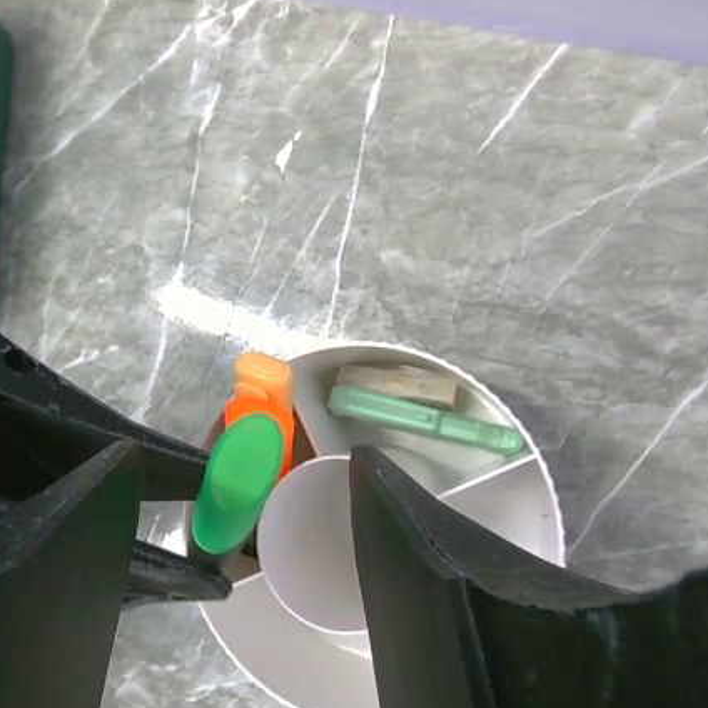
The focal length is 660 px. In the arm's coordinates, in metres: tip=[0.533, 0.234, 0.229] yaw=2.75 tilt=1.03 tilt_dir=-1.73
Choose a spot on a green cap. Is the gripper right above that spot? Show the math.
Green cap: pixel (239, 473)
Going straight down, the gripper lands at: (240, 458)
Gap right in the image ~ 0.001 m
Gap up in the image ~ -0.003 m
Image right, in the arm's axes = (cos(yaw), sin(yaw)) = (cos(2.75), sin(2.75)) = (-0.924, 0.382)
Image up, in the arm's axes = (-sin(yaw), cos(yaw)) = (-0.382, -0.924)
Move = gap right * image right + gap up * image up = 0.001 * (-0.924, 0.382) + (-0.003) * (-0.382, -0.924) = (0.000, 0.003) m
Target = tip + move = (0.533, 0.234) + (0.000, 0.003) = (0.533, 0.237) m
Distance to move = sqrt(0.000**2 + 0.003**2) = 0.003 m
Lined up (within 0.02 m)? 0.003 < 0.02, so yes
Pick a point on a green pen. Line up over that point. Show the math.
Green pen: pixel (428, 418)
Going straight down, the gripper lands at: (240, 458)
Gap right in the image ~ 0.021 m
Gap up in the image ~ 0.015 m
Image right, in the arm's axes = (cos(yaw), sin(yaw)) = (cos(2.75), sin(2.75)) = (-0.924, 0.382)
Image up, in the arm's axes = (-sin(yaw), cos(yaw)) = (-0.382, -0.924)
Move = gap right * image right + gap up * image up = 0.021 * (-0.924, 0.382) + 0.015 * (-0.382, -0.924) = (-0.025, -0.006) m
Target = tip + move = (0.533, 0.234) + (-0.025, -0.006) = (0.508, 0.228) m
Distance to move = sqrt((-0.025)**2 + (-0.006)**2) = 0.026 m
Lined up before the move (within 0.02 m)? 0.026 >= 0.02, so no
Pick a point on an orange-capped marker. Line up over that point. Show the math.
Orange-capped marker: pixel (266, 398)
Going straight down, the gripper lands at: (240, 458)
Gap right in the image ~ -0.029 m (as if seen from straight overhead; perspective puts the point's pixel right of the landing spot)
Gap up in the image ~ 0.021 m
Image right, in the arm's axes = (cos(yaw), sin(yaw)) = (cos(2.75), sin(2.75)) = (-0.924, 0.382)
Image up, in the arm's axes = (-sin(yaw), cos(yaw)) = (-0.382, -0.924)
Move = gap right * image right + gap up * image up = -0.029 * (-0.924, 0.382) + 0.021 * (-0.382, -0.924) = (0.019, -0.030) m
Target = tip + move = (0.533, 0.234) + (0.019, -0.030) = (0.552, 0.204) m
Distance to move = sqrt(0.019**2 + (-0.030)**2) = 0.036 m
Lined up before the move (within 0.02 m)? 0.036 >= 0.02, so no
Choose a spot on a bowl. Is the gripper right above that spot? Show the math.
Bowl: pixel (303, 648)
Going straight down, the gripper lands at: (240, 458)
Gap right in the image ~ -0.036 m (as if seen from straight overhead; perspective puts the point's pixel right of the landing spot)
Gap up in the image ~ -0.086 m
Image right, in the arm's axes = (cos(yaw), sin(yaw)) = (cos(2.75), sin(2.75)) = (-0.924, 0.382)
Image up, in the arm's axes = (-sin(yaw), cos(yaw)) = (-0.382, -0.924)
Move = gap right * image right + gap up * image up = -0.036 * (-0.924, 0.382) + (-0.086) * (-0.382, -0.924) = (0.066, 0.066) m
Target = tip + move = (0.533, 0.234) + (0.066, 0.066) = (0.599, 0.300) m
Distance to move = sqrt(0.066**2 + 0.066**2) = 0.093 m
Lined up (within 0.02 m)? 0.093 >= 0.02, so no
